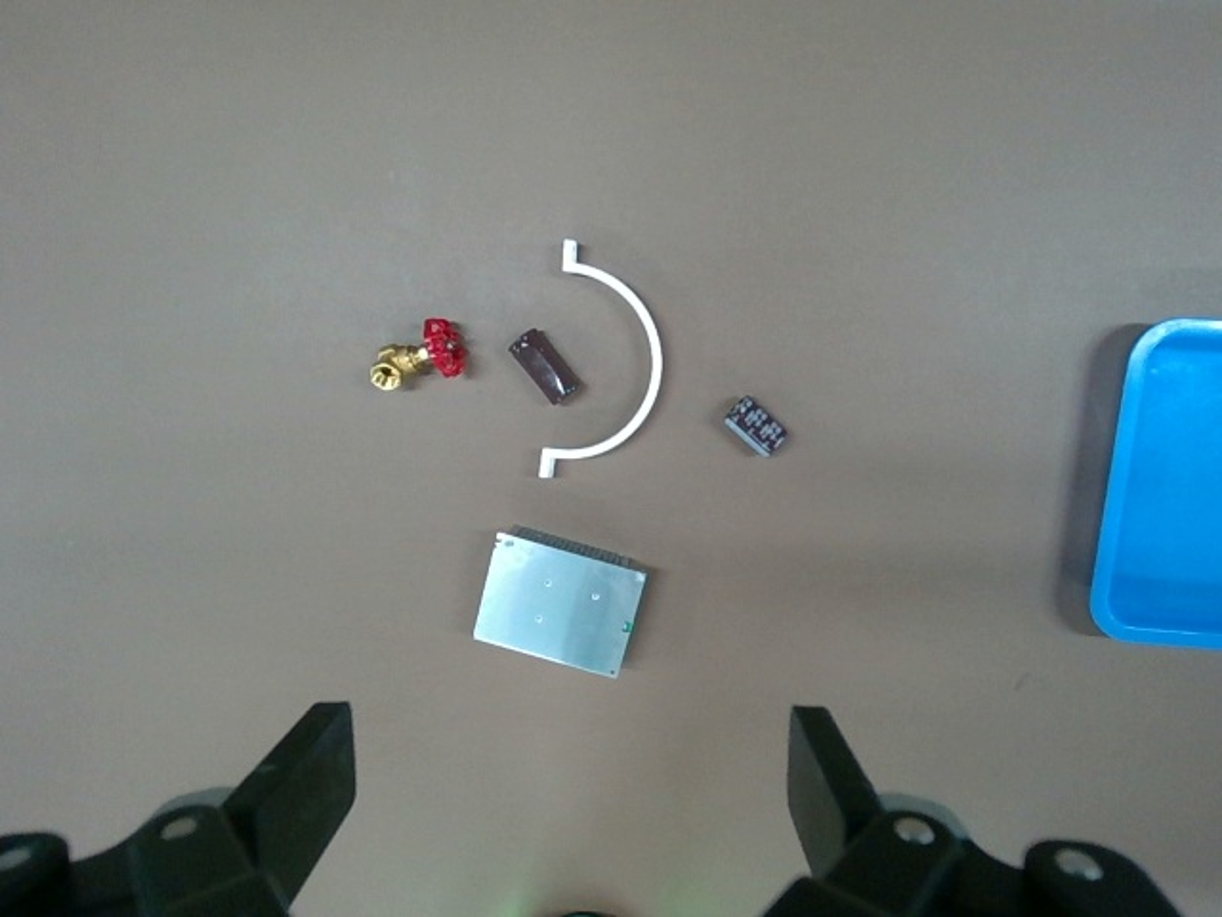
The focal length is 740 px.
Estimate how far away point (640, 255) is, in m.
0.617
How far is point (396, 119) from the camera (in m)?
0.615
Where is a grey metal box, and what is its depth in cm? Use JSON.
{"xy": [562, 600], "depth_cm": 62.7}
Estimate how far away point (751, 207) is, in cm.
60.5
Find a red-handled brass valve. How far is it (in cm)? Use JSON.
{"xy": [443, 352], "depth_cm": 59.9}
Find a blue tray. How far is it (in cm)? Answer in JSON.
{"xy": [1156, 591], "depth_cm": 62.3}
